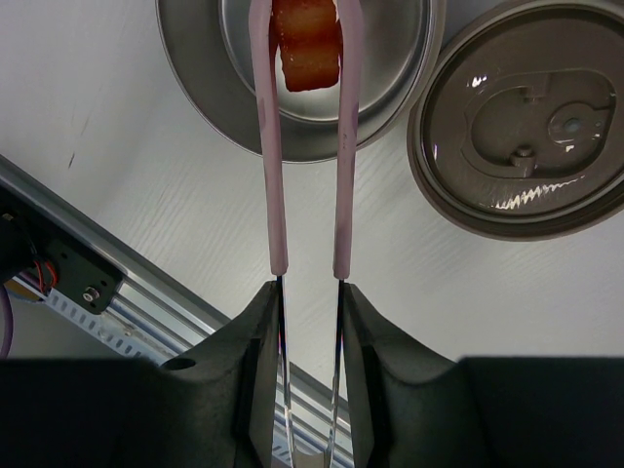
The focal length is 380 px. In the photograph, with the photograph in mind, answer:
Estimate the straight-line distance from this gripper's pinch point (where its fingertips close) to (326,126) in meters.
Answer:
0.096

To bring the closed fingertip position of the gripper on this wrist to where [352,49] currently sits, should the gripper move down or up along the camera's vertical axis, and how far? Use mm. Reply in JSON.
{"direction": "up", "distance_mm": 77}

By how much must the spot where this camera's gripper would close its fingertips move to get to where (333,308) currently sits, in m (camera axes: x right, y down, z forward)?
(0.016, 0.034, 0.143)

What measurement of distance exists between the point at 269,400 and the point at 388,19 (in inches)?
6.68

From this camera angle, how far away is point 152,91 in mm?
231

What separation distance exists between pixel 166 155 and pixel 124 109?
0.037 m

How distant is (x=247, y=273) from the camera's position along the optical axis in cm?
29.5

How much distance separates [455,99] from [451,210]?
0.060 meters

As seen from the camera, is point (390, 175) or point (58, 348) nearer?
point (390, 175)

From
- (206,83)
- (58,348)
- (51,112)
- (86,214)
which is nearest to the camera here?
(206,83)

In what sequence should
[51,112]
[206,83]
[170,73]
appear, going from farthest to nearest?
1. [51,112]
2. [170,73]
3. [206,83]

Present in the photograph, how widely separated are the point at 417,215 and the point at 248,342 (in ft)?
0.554

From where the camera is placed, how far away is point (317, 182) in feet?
0.776

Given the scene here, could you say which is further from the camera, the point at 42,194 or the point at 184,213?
the point at 42,194

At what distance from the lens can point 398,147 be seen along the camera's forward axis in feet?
0.694

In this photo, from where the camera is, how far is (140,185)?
27.4cm

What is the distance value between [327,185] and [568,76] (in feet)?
0.434

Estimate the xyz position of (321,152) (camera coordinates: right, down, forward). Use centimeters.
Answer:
(0.3, -4.1, 18.4)

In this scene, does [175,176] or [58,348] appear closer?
[175,176]

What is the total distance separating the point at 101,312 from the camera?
1.184ft

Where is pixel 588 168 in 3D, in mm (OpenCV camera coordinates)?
(134, -34, 185)

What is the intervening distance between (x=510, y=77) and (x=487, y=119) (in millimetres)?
21

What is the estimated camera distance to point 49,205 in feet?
1.018

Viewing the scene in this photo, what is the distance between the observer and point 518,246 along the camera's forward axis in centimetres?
22.6

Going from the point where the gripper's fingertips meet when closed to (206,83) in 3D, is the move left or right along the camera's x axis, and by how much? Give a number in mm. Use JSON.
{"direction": "left", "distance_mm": 50}

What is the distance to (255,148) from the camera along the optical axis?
0.579ft

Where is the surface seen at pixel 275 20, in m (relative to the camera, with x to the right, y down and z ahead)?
(-0.012, -0.066, 0.115)
